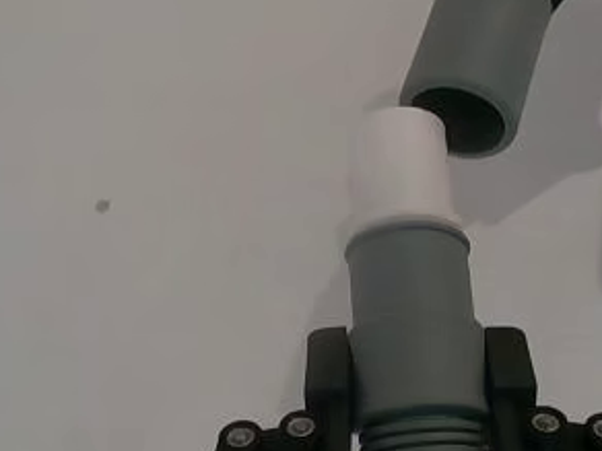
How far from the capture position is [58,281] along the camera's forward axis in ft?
1.095

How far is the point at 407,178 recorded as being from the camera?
0.175 metres

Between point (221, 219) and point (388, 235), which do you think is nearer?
point (388, 235)

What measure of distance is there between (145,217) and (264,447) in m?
0.204

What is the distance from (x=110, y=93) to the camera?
0.374 metres

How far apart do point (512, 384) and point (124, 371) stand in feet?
0.628

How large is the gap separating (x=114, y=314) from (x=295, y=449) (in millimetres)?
189

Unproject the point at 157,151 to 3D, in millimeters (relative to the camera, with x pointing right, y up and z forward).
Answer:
(-59, 31, 354)

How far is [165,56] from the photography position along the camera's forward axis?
1.236 feet

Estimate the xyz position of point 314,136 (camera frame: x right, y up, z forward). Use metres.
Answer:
(0.006, 0.036, 0.339)

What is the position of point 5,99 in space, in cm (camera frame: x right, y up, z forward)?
(-13.2, 5.6, 38.4)

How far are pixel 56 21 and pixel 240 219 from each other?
5.89 inches

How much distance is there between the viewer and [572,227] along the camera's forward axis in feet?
0.966

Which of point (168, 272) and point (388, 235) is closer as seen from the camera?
point (388, 235)

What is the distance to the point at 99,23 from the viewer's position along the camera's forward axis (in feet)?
1.297

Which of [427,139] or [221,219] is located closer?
[427,139]

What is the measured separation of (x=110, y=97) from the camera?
1.225ft

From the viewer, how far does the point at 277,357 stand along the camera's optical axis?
11.74 inches

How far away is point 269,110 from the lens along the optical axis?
350 millimetres

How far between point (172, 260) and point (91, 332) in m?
0.041

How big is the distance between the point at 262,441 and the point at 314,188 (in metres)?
0.186
